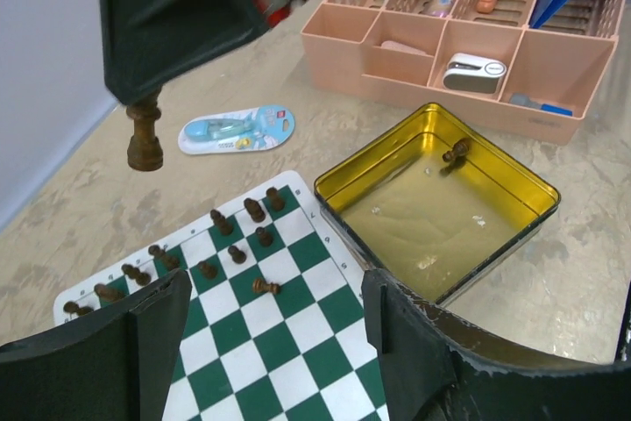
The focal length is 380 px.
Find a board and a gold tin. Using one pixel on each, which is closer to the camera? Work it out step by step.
Board: pixel (278, 361), depth ≈ 36.3 cm
Gold tin: pixel (436, 205), depth ≈ 40.9 cm
Comparison: 36.3 < 40.9
Closer to the camera: board
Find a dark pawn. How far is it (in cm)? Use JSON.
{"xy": [263, 234], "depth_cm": 41.1}
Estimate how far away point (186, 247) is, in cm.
44.8
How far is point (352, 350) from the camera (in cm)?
35.5
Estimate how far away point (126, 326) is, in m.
0.091
